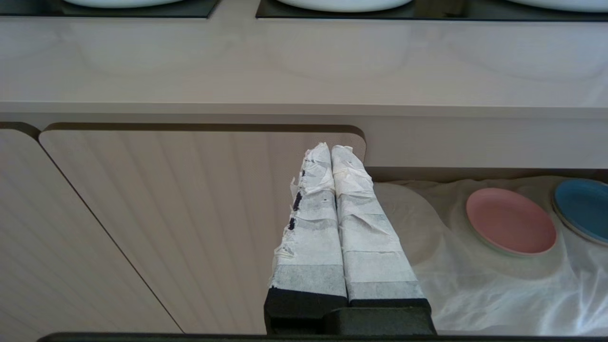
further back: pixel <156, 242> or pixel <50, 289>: pixel <50, 289>
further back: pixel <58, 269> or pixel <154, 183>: pixel <58, 269>
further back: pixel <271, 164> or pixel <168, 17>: pixel <168, 17>
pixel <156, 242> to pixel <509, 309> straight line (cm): 72.6
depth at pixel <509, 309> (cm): 65.8
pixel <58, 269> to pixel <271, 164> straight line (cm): 53.9
